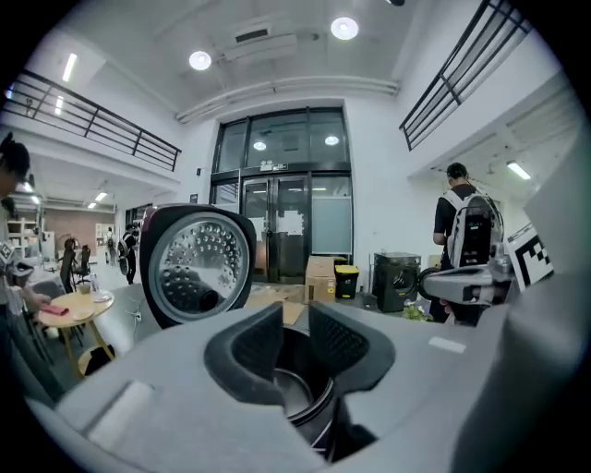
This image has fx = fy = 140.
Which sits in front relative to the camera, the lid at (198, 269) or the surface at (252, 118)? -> lid at (198, 269)
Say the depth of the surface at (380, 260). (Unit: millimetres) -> 1923
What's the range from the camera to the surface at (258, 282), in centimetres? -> 306.1
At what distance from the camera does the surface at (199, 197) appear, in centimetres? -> 301.8
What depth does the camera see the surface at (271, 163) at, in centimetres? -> 296.7
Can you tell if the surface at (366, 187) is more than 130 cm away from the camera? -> Yes.
